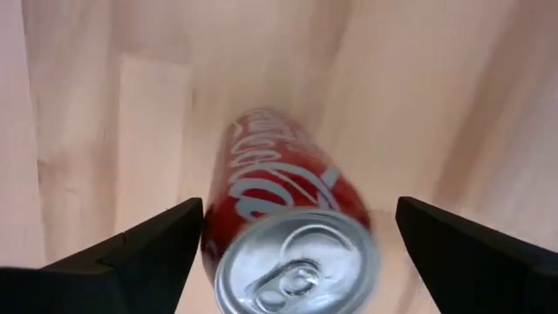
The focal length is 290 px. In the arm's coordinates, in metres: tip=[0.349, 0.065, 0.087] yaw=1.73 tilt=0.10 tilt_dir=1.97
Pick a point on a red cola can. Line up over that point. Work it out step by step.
Red cola can: pixel (289, 252)
Going straight down, the gripper lands at: (305, 207)
Offset right in the picture ≈ -0.009 m
Offset up in the picture ≈ -0.001 m
Picture right, in the arm's axes = (cos(yaw), sin(yaw)) = (cos(1.73), sin(1.73)) = (-0.159, 0.987)
Picture up, in the arm's axes = (-sin(yaw), cos(yaw)) = (-0.987, -0.159)
Move = offset right × picture right + offset up × picture up = -0.009 × (-0.159, 0.987) + (-0.001) × (-0.987, -0.159) = (0.002, -0.009) m
Target = tip + move = (0.349, 0.065) + (0.002, -0.009) = (0.351, 0.056) m
Distance to move = √(0.002² + (-0.009)²) = 0.009 m
Already lined up (within 0.02 m)? 0.009 < 0.02, so yes
